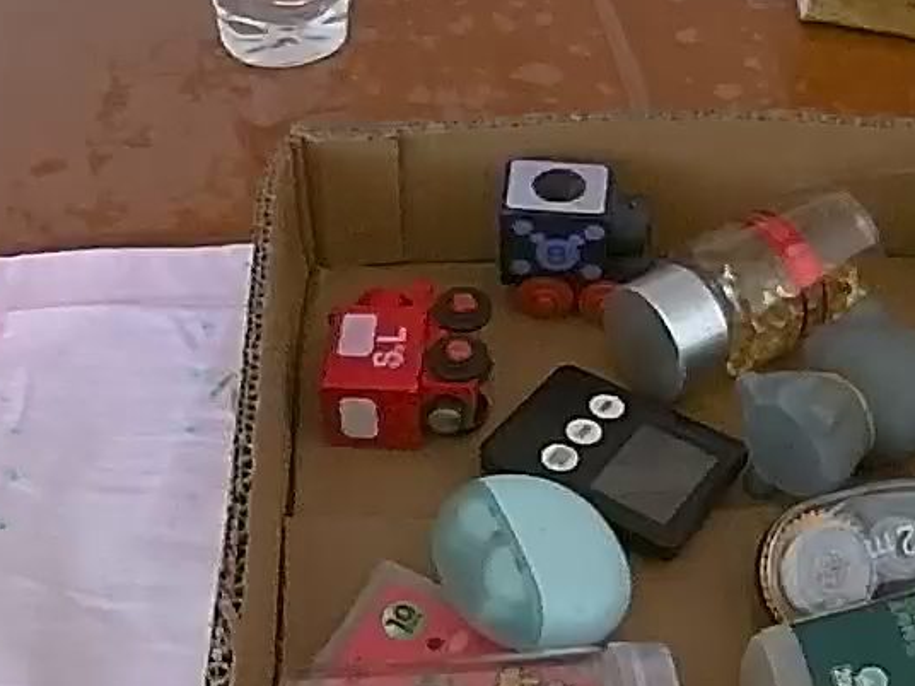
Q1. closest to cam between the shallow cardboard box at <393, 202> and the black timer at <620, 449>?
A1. The black timer

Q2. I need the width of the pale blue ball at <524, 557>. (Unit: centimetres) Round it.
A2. Approx. 5 cm

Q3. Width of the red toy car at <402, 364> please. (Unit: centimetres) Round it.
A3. Approx. 5 cm

